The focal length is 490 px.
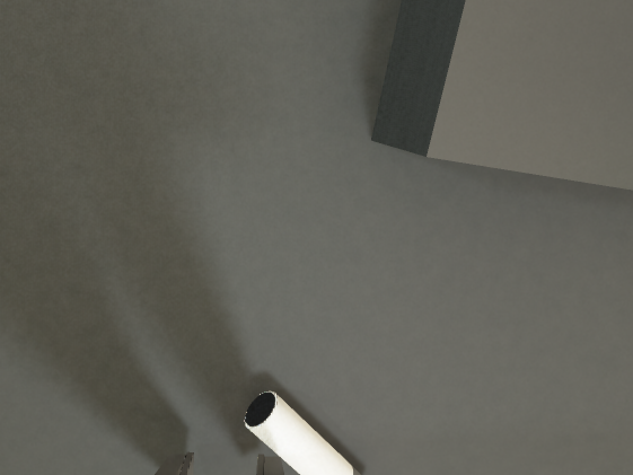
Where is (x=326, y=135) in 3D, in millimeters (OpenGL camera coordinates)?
(2, 22, -109)

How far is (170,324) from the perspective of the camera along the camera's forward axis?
0.366 ft

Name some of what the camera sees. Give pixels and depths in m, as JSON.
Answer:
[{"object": "battery", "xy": [307, 451], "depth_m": 0.120}, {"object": "block", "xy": [581, 75], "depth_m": 0.092}]

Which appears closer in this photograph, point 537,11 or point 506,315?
point 537,11

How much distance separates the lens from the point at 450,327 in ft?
0.439

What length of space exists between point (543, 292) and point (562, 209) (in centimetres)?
2.3

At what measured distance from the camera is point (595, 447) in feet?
0.537

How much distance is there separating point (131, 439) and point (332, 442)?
2.09 inches

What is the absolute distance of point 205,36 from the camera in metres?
0.096

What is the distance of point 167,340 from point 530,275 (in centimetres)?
9.6

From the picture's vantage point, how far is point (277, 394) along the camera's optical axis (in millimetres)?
125

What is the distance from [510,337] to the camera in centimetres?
14.0

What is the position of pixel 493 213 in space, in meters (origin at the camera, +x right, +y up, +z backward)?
(0.044, 0.006, -0.127)

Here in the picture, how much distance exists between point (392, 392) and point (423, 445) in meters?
0.022

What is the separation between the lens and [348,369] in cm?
12.9

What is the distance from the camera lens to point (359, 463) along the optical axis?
140 mm
